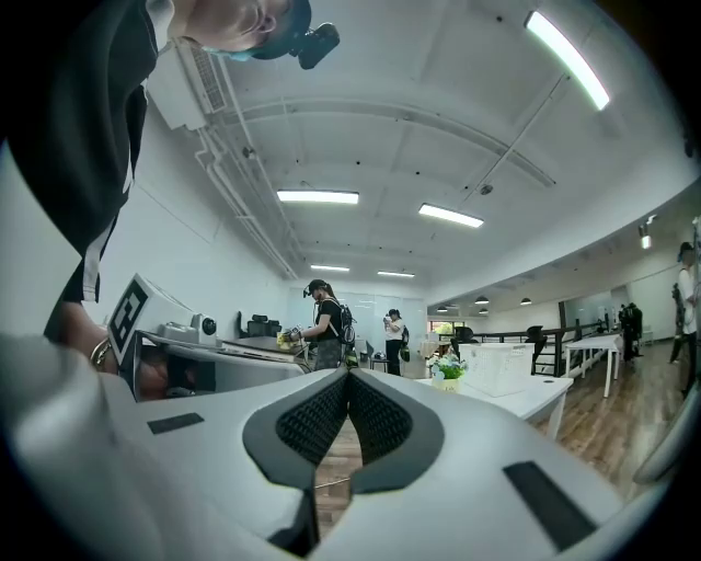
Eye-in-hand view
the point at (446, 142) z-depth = 178.5cm.
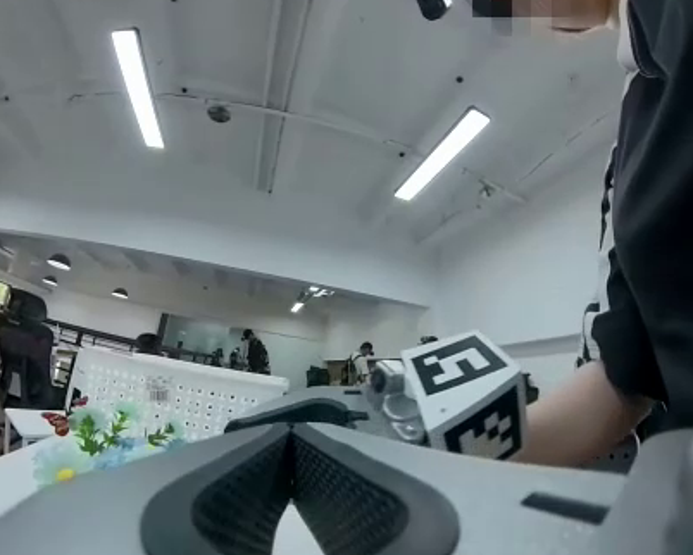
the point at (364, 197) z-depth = 361.9cm.
